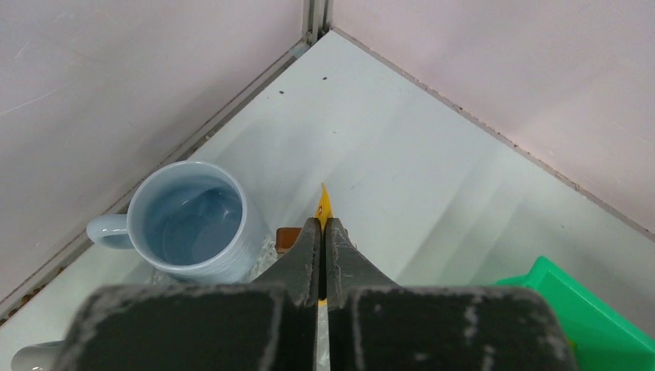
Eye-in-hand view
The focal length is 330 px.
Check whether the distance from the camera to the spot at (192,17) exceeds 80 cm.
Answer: No.
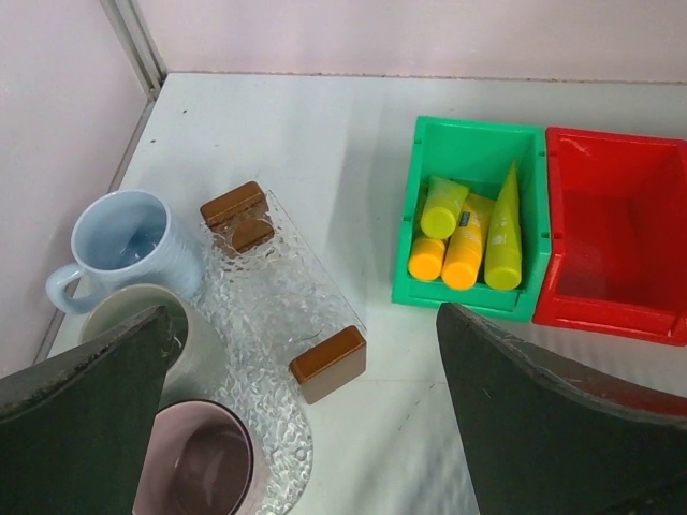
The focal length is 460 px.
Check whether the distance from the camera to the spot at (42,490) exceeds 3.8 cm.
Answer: Yes.
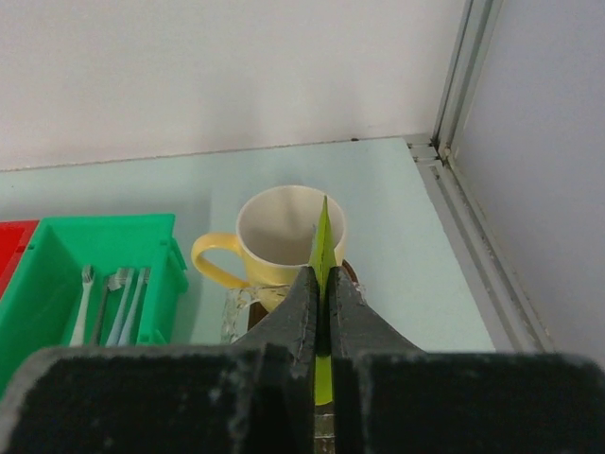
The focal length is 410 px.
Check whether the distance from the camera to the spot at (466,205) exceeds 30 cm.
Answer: Yes.
